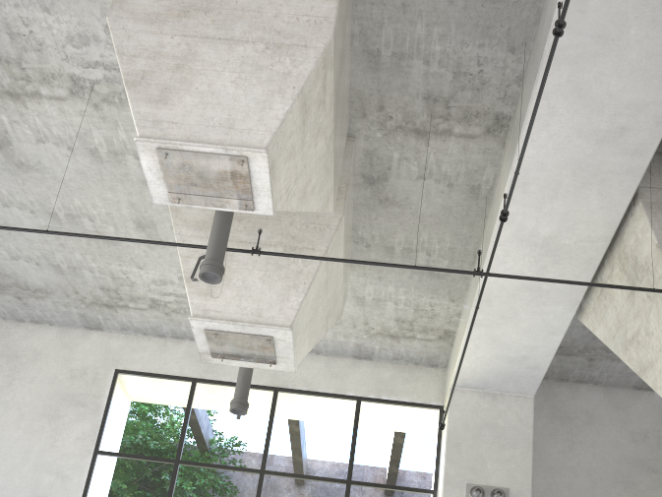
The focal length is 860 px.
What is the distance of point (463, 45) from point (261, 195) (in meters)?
3.39

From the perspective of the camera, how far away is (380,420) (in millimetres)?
30280

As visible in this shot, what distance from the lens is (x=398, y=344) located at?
14963mm

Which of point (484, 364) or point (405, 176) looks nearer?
point (405, 176)

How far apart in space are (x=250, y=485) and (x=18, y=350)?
59.0 feet

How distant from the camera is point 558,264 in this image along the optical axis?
36.6 feet

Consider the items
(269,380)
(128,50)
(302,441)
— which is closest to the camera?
(128,50)

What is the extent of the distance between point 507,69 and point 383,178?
2.33 meters

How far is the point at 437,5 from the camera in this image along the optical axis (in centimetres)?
915

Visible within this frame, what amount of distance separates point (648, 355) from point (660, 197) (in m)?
1.83

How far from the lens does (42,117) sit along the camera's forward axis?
37.0 ft

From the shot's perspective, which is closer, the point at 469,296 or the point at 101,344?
the point at 469,296

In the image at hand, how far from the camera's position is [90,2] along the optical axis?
9.68 m

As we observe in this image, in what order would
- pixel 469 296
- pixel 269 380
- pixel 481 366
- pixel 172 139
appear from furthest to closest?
pixel 269 380, pixel 481 366, pixel 469 296, pixel 172 139

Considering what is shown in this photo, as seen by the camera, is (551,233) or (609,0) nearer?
(609,0)

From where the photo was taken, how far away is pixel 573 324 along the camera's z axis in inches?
540

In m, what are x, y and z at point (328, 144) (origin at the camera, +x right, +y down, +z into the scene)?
(-0.03, -0.97, 8.48)

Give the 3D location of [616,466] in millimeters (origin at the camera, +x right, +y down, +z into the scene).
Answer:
(4873, 3697, 14387)

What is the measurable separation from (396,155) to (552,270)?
2493 mm

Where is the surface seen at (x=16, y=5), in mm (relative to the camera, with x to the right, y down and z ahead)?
(-3398, -2580, 9842)

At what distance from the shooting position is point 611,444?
14622 mm

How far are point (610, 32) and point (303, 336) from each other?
4471mm

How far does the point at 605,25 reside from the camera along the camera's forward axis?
8.14 meters
